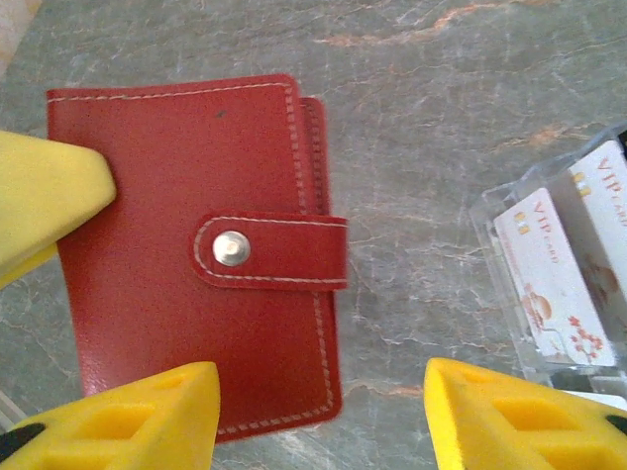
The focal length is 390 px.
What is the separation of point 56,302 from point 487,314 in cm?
35.2

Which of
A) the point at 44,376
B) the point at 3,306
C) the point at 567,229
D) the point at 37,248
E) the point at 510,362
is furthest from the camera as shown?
the point at 3,306

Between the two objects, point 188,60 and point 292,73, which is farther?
point 188,60

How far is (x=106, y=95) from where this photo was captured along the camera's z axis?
0.367ft

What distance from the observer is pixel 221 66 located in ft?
1.10

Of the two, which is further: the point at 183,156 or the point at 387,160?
the point at 387,160

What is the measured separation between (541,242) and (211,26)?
12.79 inches

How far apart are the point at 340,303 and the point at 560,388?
0.13 meters

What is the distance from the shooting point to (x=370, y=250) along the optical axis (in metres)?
0.26

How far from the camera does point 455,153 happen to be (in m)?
0.26

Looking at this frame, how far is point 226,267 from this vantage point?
104 millimetres

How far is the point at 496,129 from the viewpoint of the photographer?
0.820ft

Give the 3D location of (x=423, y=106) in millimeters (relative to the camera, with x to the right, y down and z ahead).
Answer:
(77, -90, 269)

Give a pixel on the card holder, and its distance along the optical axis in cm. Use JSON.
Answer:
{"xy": [190, 254], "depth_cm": 10.6}

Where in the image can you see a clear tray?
[489, 203]

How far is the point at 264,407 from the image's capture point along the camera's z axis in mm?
108

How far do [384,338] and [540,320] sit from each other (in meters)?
0.09

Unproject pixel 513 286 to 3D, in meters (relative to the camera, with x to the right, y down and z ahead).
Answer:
(0.120, 0.031, 0.229)

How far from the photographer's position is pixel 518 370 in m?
0.22
